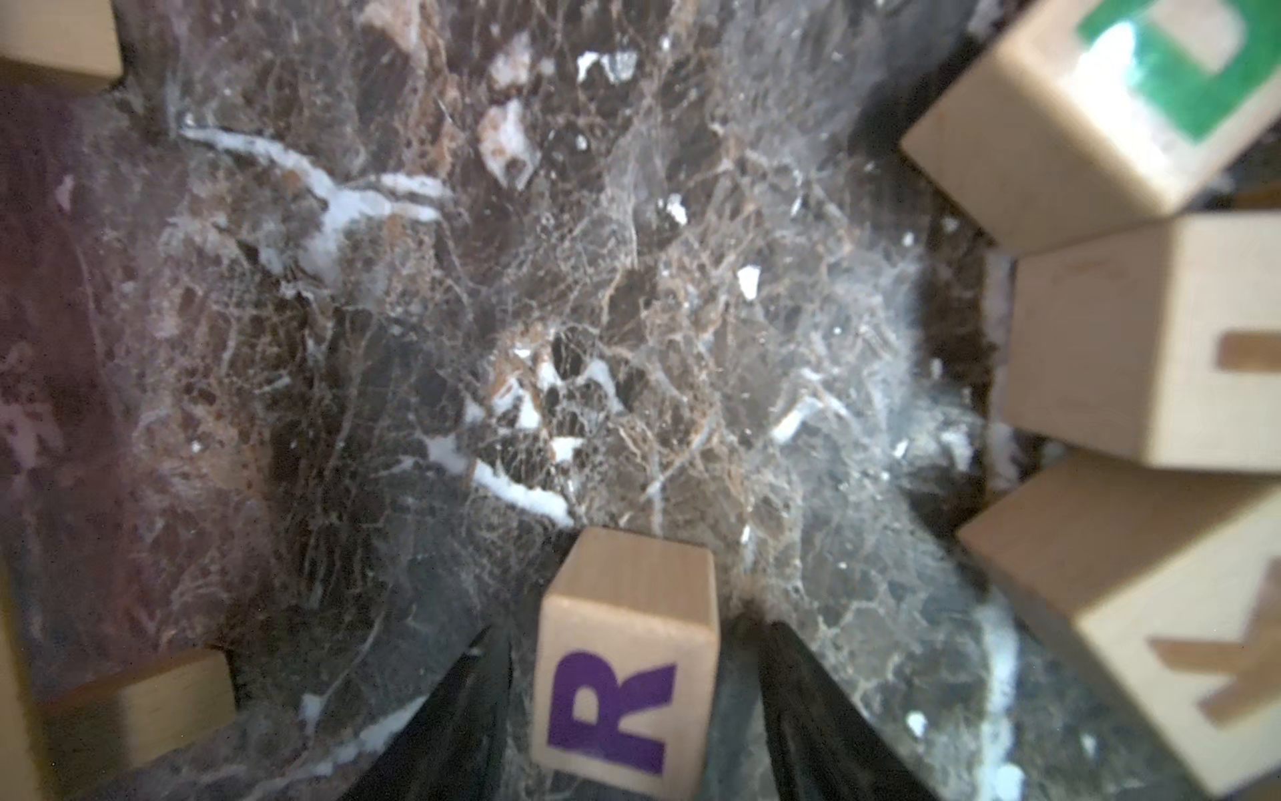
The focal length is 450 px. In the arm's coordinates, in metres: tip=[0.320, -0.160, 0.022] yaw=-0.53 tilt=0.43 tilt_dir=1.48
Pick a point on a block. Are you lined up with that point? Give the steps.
Block: pixel (629, 621)
Spot straight below the gripper: (629, 643)
Offset right in the picture: about 0.004 m
Offset up in the picture: about 0.017 m
Picture right, in the arm's axes = (cos(yaw), sin(yaw)) = (cos(-0.53), sin(-0.53)) = (0.863, -0.506)
Picture up, in the arm's axes = (-sin(yaw), cos(yaw)) = (0.506, 0.863)
Move = offset right * picture right + offset up * picture up = 0.004 * (0.863, -0.506) + 0.017 * (0.506, 0.863) = (0.012, 0.013) m
Target = tip + move = (0.320, -0.160) + (0.012, 0.013) = (0.332, -0.147) m
Length of the move = sqrt(0.012^2 + 0.013^2) = 0.018 m
Lined up (within 0.02 m)? 0.018 < 0.02, so yes
